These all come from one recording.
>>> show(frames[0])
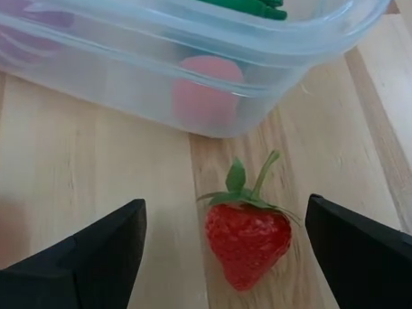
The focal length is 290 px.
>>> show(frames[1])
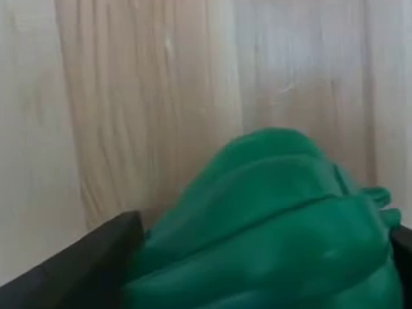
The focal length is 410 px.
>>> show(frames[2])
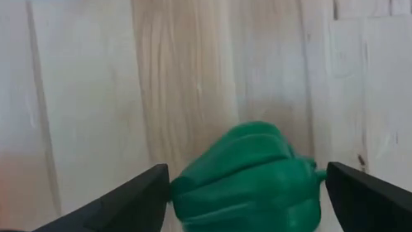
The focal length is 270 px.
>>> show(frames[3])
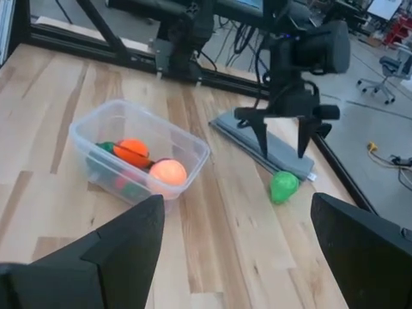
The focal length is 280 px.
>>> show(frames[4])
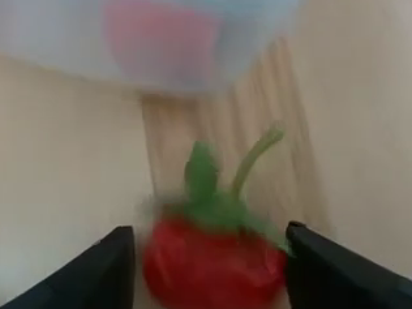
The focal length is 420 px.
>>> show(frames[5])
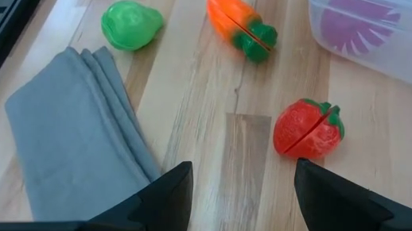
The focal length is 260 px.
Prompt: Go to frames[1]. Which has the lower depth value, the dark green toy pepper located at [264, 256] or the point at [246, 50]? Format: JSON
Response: {"value": "dark green toy pepper located at [264, 256]"}

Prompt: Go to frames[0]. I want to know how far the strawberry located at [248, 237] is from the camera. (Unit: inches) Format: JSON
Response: {"value_in": 4.0}

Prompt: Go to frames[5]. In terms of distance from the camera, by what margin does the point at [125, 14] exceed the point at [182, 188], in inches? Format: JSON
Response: {"value_in": 7.0}

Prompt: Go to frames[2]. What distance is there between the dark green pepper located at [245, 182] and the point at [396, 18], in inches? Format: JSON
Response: {"value_in": 4.2}

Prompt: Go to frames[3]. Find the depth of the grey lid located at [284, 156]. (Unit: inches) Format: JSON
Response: {"value_in": 24.0}

